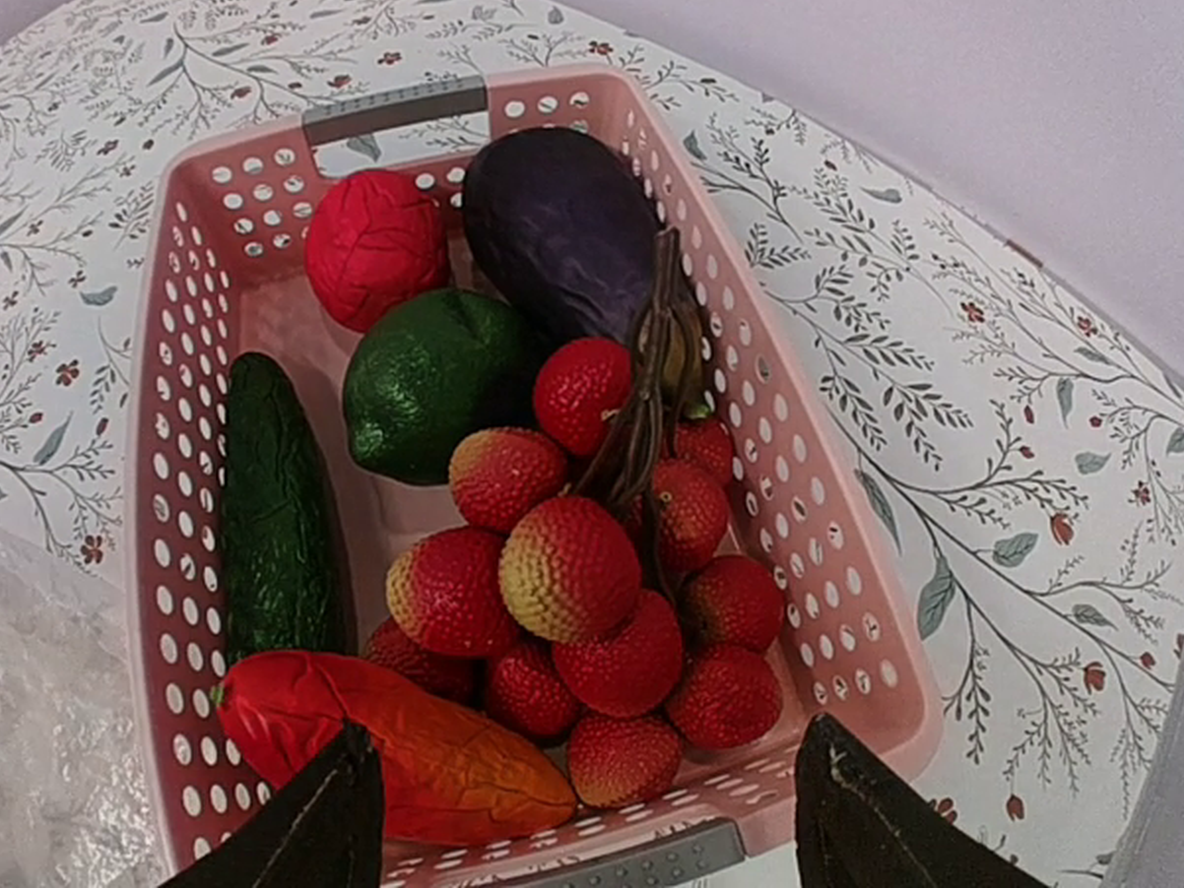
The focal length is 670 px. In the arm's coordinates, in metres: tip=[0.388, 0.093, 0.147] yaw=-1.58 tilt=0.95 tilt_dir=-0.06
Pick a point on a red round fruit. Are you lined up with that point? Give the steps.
Red round fruit: at (625, 672)
Going straight down, the gripper lands at: (565, 753)
Offset right in the image ≈ 0.016 m
Offset up in the image ≈ 0.023 m
Image right, in the arm's axes = (cos(yaw), sin(yaw)) = (cos(-1.58), sin(-1.58)) = (-0.009, -1.000)
Image up, in the arm's axes = (-sin(yaw), cos(yaw)) = (1.000, -0.009)
Move = offset right · image right + offset up · image up = 0.016 · (-0.009, -1.000) + 0.023 · (1.000, -0.009) = (0.023, -0.016) m
Goal = tip + move = (0.388, 0.093) + (0.023, -0.016) = (0.411, 0.077) m
Distance to move = √(0.023² + (-0.016)²) = 0.028 m
Lined up (within 0.02 m)? 0.028 ≥ 0.02, so no
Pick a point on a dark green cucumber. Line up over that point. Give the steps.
Dark green cucumber: at (280, 558)
Going straight down, the gripper lands at: (565, 753)
Offset right in the image ≈ -0.094 m
Offset up in the image ≈ 0.059 m
Image right, in the arm's axes = (cos(yaw), sin(yaw)) = (cos(-1.58), sin(-1.58)) = (-0.009, -1.000)
Image up, in the arm's axes = (-sin(yaw), cos(yaw)) = (1.000, -0.009)
Move = offset right · image right + offset up · image up = -0.094 · (-0.009, -1.000) + 0.059 · (1.000, -0.009) = (0.060, 0.093) m
Goal = tip + move = (0.388, 0.093) + (0.060, 0.093) = (0.448, 0.186) m
Distance to move = √(0.060² + 0.093²) = 0.111 m
Lined up before the move (within 0.02 m)? 0.111 ≥ 0.02, so no
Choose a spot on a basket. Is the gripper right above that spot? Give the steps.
Basket: at (227, 292)
Going straight down, the gripper lands at: (565, 753)
Offset right in the image ≈ -0.156 m
Offset up in the image ≈ 0.190 m
Image right, in the arm's axes = (cos(yaw), sin(yaw)) = (cos(-1.58), sin(-1.58)) = (-0.009, -1.000)
Image up, in the arm's axes = (-sin(yaw), cos(yaw)) = (1.000, -0.009)
Move = offset right · image right + offset up · image up = -0.156 · (-0.009, -1.000) + 0.190 · (1.000, -0.009) = (0.191, 0.154) m
Goal = tip + move = (0.388, 0.093) + (0.191, 0.154) = (0.579, 0.247) m
Distance to move = √(0.191² + 0.154²) = 0.245 m
Lined up (within 0.02 m)? 0.245 ≥ 0.02, so no
